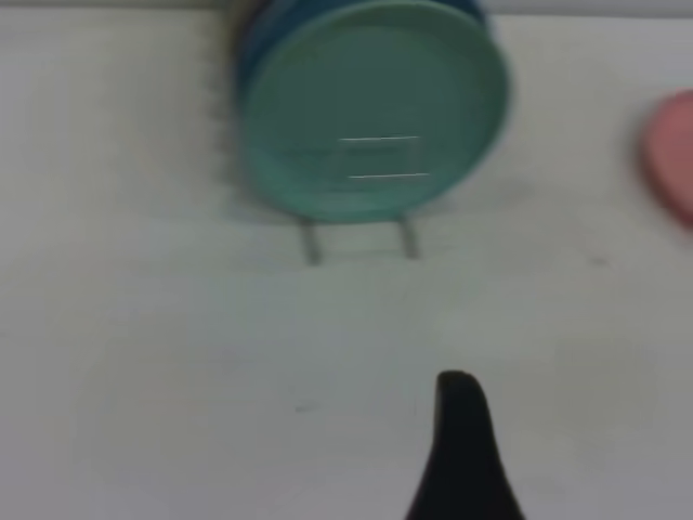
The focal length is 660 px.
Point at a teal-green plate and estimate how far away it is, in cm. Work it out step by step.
Pixel: (376, 107)
Opposite edges: (242, 123), (508, 98)
Size in the image = √((508 − 242)² + (123 − 98)²) = 267 px
True size ≈ 19.0 cm
Distance = focal length × true size ÷ size in the image = 660 × 19.0 ÷ 267 = 47.0 cm
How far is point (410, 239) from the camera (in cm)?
56.1
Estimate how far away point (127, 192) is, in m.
0.55
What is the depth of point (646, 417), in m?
0.50
